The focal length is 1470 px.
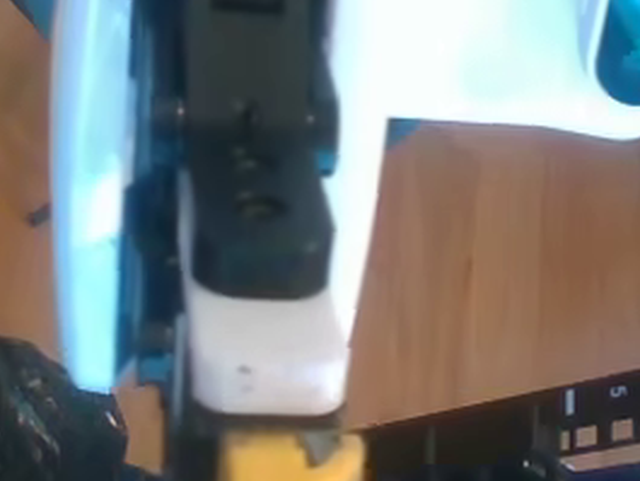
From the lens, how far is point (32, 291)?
5.893 feet

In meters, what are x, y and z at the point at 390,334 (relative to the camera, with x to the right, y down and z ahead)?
(0.118, 0.159, 2.476)

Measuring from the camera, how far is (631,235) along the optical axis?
3.24 meters

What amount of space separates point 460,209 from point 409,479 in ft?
7.03

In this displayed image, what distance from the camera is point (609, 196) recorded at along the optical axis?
10.510 ft

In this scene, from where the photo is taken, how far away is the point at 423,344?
2543 millimetres

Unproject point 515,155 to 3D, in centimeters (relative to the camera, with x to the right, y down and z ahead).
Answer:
(39.0, -16.9, 293.1)

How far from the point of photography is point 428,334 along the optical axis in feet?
8.41

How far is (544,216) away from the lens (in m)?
2.97

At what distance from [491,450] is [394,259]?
1957 millimetres

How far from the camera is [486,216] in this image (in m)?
2.80

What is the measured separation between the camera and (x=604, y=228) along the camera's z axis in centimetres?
315.2

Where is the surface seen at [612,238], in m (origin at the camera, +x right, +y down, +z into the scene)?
(0.629, -0.005, 3.169)

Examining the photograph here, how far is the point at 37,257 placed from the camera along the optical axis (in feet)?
5.94
